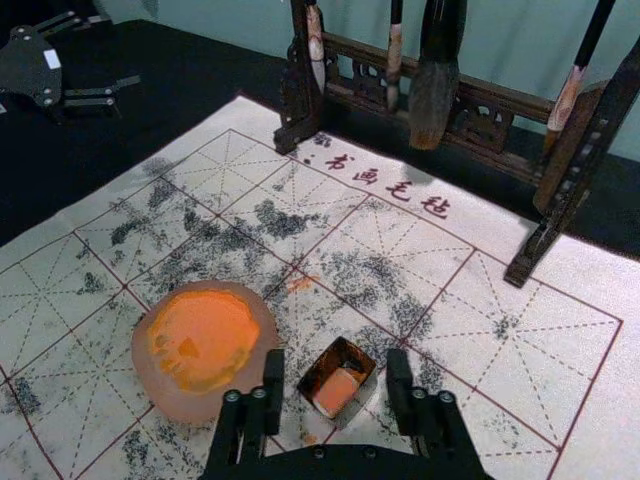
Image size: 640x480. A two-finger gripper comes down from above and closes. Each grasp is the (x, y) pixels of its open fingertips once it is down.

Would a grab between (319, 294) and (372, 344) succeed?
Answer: No

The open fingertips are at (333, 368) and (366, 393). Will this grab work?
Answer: No

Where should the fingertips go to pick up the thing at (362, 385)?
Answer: [[309, 364], [374, 424]]

